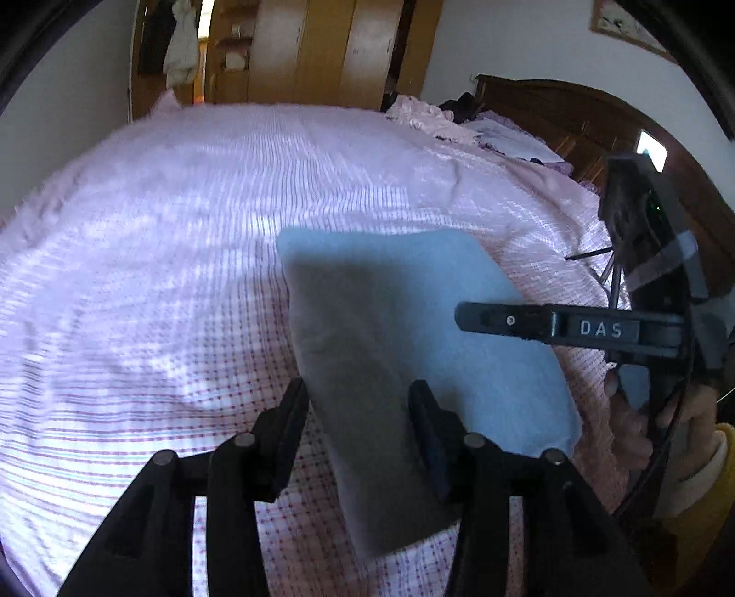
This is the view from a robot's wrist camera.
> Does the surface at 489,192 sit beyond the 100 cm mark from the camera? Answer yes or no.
No
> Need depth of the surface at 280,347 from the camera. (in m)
Depth: 0.175 m.
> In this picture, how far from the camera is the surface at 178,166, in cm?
35.4 cm.
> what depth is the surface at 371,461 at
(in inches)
I'd estimate 4.2 in.
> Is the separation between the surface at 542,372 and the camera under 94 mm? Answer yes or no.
No
